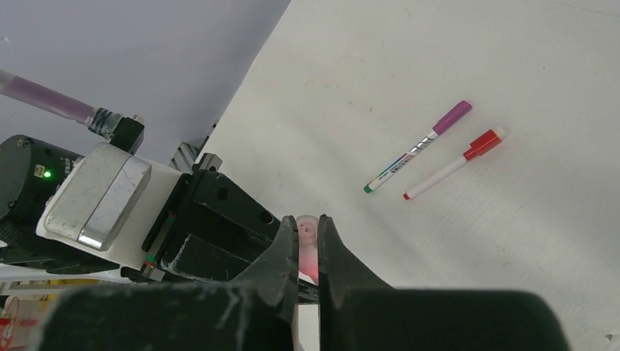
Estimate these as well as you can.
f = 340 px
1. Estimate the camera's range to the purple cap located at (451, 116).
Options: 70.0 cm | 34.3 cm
34.3 cm
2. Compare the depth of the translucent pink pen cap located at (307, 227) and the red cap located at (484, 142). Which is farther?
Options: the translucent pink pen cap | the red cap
the red cap
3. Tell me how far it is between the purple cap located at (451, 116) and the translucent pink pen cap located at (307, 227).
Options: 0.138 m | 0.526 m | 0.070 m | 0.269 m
0.269 m
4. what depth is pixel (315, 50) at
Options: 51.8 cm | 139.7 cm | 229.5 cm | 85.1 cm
51.8 cm
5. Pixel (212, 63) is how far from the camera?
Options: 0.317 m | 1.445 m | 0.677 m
0.677 m
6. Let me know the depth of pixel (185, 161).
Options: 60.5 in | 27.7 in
27.7 in
